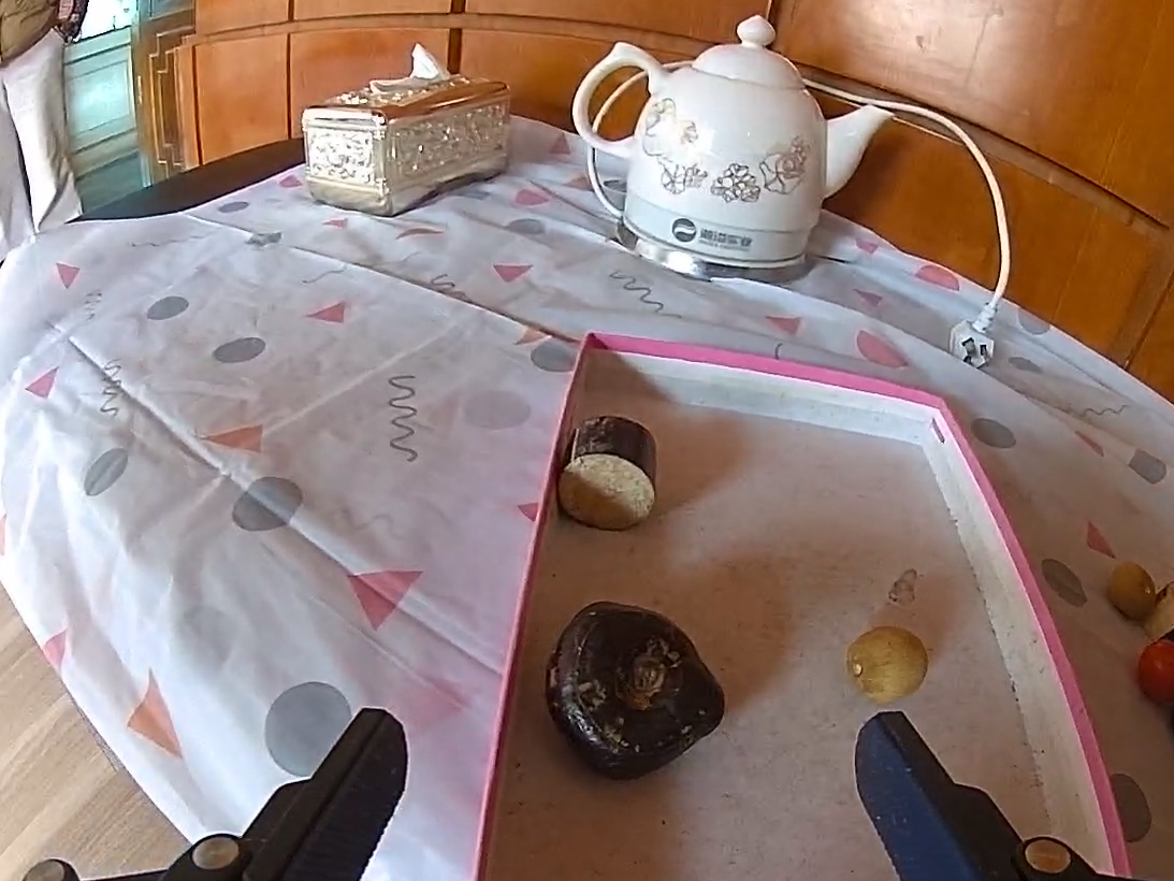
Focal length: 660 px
How wide should I open the fingers to get around the cut dark cylinder located at [608, 481]? -> 3 centimeters.
How wide should I open the fingers to get around the dark lumpy fruit located at [632, 695]? -> 4 centimeters.
Depth reading at the dark lumpy fruit located at [632, 695]? -> 17 centimeters.
Compute the depth of the small pale round fruit located at [888, 661] in camera coordinates. -> 19 centimeters.
